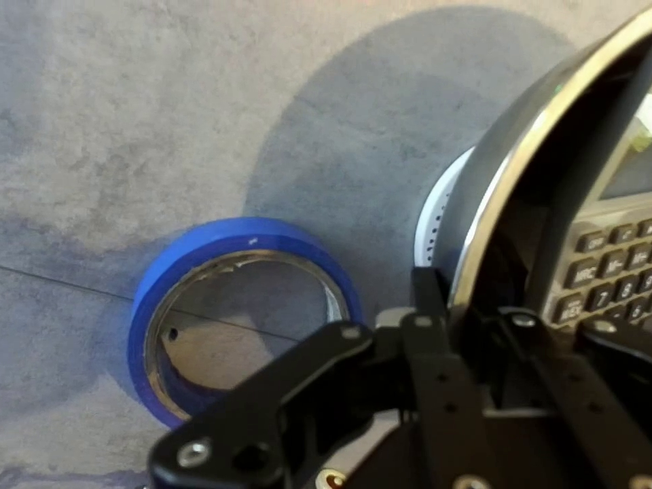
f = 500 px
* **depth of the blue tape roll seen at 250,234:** 0.196 m.
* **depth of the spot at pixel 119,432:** 0.234 m.
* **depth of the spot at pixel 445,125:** 0.227 m.
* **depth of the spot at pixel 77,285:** 0.207 m.
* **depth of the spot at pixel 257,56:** 0.196 m.
